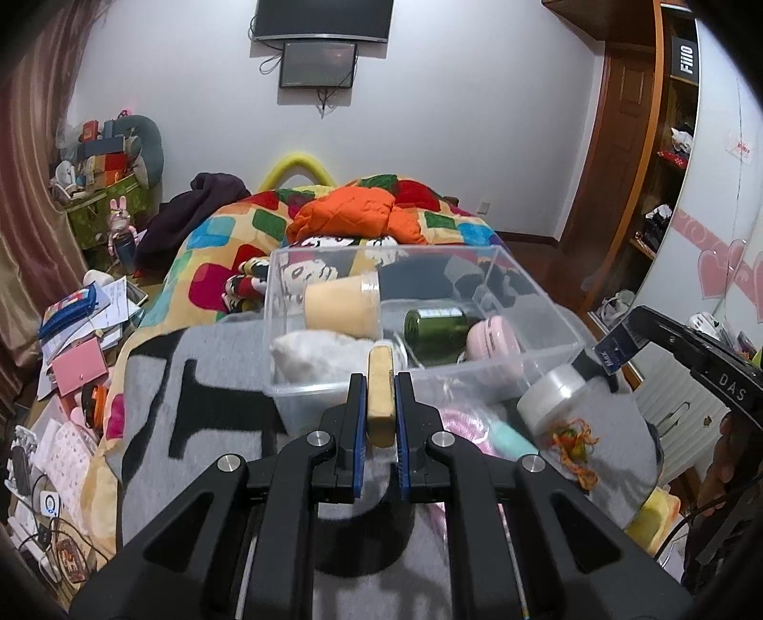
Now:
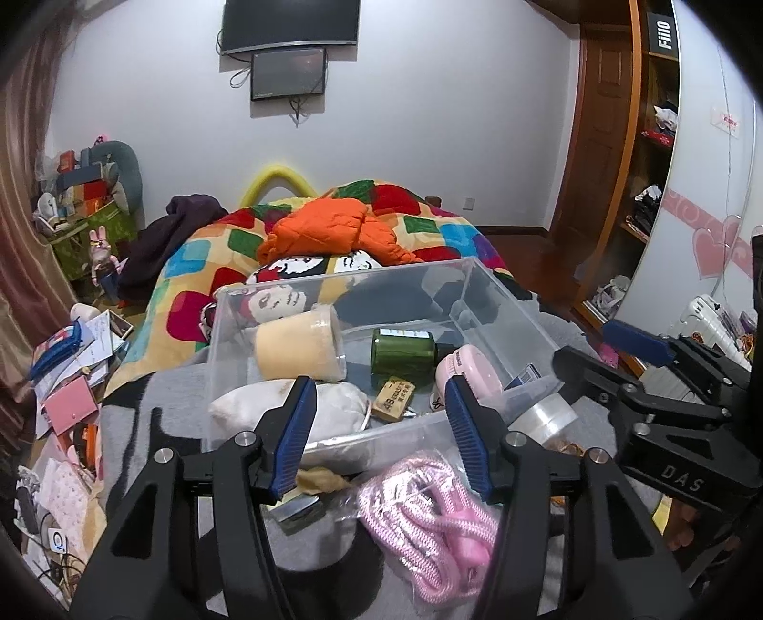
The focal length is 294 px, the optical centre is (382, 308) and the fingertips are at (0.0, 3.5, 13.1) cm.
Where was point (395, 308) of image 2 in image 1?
[420, 290]
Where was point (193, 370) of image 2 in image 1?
[231, 326]
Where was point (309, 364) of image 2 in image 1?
[358, 319]
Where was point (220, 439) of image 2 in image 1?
[278, 375]
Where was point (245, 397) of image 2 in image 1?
[305, 338]
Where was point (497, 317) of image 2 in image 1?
[515, 303]
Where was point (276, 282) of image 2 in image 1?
[311, 255]
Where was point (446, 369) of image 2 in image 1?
[477, 332]
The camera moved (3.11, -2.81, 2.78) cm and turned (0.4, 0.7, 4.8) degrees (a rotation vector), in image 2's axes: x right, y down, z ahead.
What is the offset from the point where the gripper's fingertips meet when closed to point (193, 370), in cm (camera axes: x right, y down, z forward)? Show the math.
Same point in image 1: (231, 326)
Lens distortion: too large to triangulate
Depth ≈ 24.5 cm
Right of the camera ≈ -18.9 cm
Down from the camera ≈ 6.2 cm
From the fingertips = (right, down, depth) − fingertips = (-18.9, 6.2, 24.5) − (0.0, 3.5, 13.1) = (-18.9, 2.7, 11.4) cm
Between the fingers? no
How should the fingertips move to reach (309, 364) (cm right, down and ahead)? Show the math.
Same point in image 1: (358, 319)
Lens distortion: small
Without the rotation = (358, 319) rotated by (-0.4, -0.7, -4.8) degrees = (355, 323)
Disparity in x = 355 − 309 = 46 px
Pixels from centre = 355 − 382 = -27 px
Depth = (focal length × move right − pixels from centre × move ahead) ÷ disparity = (294 × 3.11 − (-27) × 2.78) ÷ 46 = (914.34 − (-75.06)) ÷ 46 = 989.4 ÷ 46 = 21.5 cm
Right of the camera ≈ -5.5 cm
Down from the camera ≈ 4.2 cm
From the fingertips = (right, down, depth) − fingertips = (-5.5, 4.2, 21.5) − (0.0, 3.5, 13.1) = (-5.5, 0.7, 8.4) cm
Between the fingers? no
